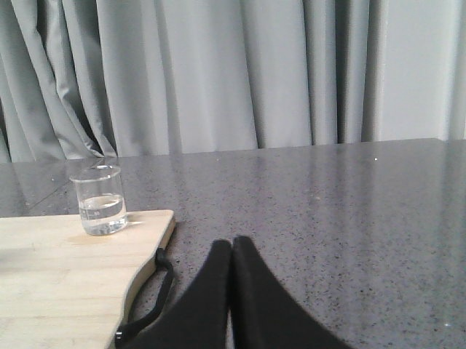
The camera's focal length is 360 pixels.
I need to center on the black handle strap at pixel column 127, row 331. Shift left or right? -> left
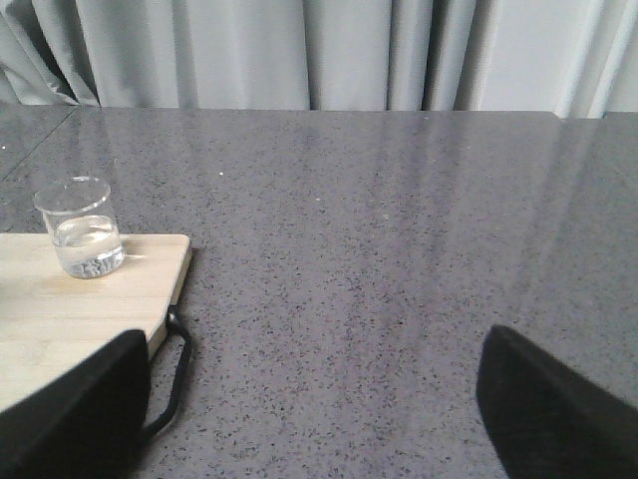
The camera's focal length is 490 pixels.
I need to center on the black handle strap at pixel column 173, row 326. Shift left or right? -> left
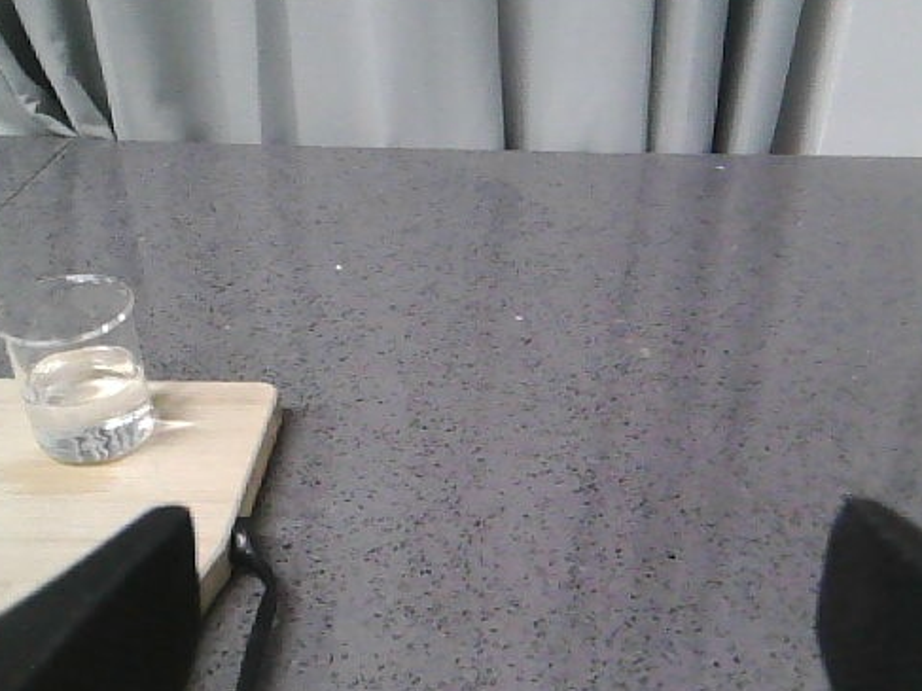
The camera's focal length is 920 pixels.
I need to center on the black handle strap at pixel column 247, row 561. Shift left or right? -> left
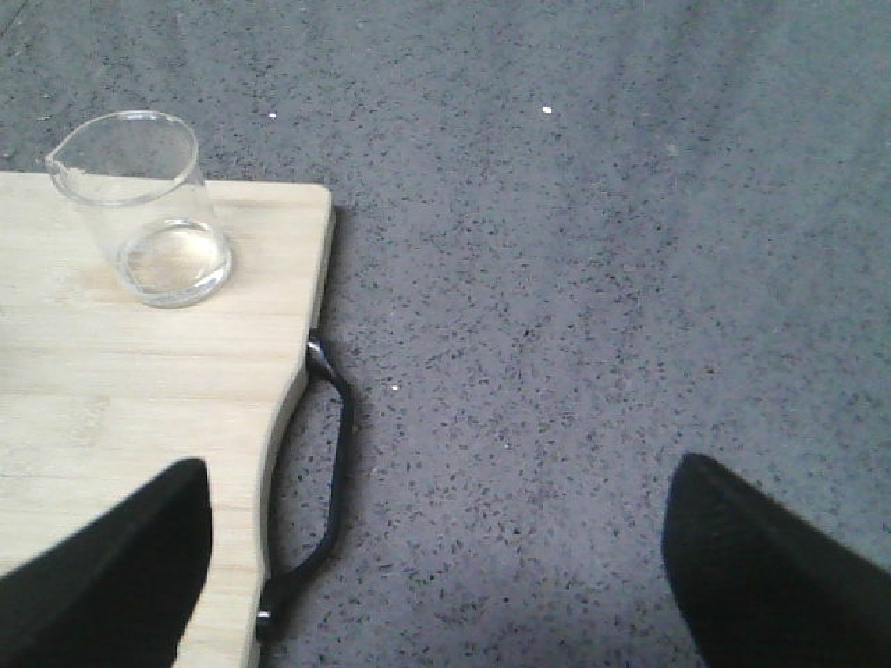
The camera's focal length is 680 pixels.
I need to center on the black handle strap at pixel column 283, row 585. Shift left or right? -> left
